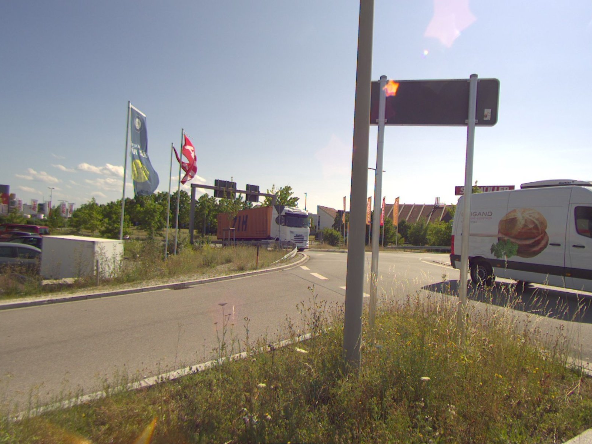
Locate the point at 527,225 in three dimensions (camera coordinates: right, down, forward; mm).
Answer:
(5747, 82, 9014)

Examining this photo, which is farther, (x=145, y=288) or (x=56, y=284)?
(x=56, y=284)

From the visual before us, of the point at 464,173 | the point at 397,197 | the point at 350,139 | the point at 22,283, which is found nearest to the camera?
the point at 350,139

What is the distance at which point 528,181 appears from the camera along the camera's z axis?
9438 millimetres

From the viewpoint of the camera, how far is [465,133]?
3920mm

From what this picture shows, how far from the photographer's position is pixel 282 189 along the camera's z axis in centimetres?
6643

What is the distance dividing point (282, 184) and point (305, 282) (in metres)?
60.0

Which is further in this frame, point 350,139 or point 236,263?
point 236,263

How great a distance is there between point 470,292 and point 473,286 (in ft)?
4.13

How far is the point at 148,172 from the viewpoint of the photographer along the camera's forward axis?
17.7 meters

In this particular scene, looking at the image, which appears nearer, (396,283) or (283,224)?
(396,283)

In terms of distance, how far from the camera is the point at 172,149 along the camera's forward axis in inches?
992

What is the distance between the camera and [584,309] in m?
7.08

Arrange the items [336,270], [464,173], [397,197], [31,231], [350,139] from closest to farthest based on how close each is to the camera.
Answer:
[350,139], [464,173], [336,270], [31,231], [397,197]

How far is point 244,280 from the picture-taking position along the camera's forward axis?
978 cm

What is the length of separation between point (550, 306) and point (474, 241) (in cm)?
330

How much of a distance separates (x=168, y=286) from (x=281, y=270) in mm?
4153

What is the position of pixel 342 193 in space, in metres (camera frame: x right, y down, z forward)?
(0.39, -0.23, 3.06)

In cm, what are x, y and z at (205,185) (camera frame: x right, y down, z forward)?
(-1056, -415, 4269)

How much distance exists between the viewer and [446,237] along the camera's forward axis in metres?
11.4

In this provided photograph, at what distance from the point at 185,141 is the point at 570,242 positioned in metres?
19.1

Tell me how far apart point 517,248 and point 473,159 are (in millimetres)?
6638

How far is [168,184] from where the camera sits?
24.7 metres
